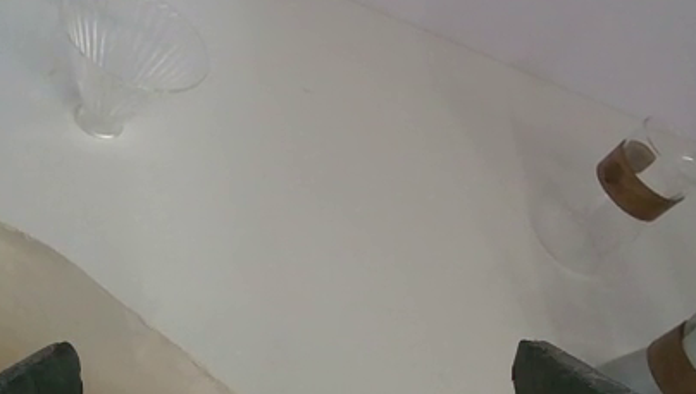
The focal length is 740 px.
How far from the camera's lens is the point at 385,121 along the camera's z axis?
687mm

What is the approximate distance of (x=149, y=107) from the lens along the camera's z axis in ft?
1.77

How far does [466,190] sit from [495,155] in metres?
0.09

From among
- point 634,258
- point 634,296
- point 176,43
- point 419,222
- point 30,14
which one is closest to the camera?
point 176,43

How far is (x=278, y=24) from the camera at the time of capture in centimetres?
69.3

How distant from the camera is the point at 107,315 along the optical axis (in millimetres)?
270

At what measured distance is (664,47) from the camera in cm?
91.3

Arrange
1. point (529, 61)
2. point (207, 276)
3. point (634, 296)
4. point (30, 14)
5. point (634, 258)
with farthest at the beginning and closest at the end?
point (529, 61)
point (634, 258)
point (634, 296)
point (30, 14)
point (207, 276)

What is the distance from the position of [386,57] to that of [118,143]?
1.109ft

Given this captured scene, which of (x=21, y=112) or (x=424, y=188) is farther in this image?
(x=424, y=188)

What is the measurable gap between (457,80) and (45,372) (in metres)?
0.72

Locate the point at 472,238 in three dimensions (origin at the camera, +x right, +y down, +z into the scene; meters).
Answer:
(0.106, 0.036, 0.642)

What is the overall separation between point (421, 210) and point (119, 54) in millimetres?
273

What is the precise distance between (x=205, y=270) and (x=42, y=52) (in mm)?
199

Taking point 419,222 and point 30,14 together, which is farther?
point 419,222

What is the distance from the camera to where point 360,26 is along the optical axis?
772 mm

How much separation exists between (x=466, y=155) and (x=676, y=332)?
0.885 feet

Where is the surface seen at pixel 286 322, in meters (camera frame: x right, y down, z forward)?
(-0.040, 0.082, 0.477)

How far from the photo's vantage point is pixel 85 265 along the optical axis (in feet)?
1.40

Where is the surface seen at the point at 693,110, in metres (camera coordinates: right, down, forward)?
(0.447, -0.110, 1.001)

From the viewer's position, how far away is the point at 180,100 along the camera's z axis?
0.56 metres

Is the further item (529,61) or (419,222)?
(529,61)

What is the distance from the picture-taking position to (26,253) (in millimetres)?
273
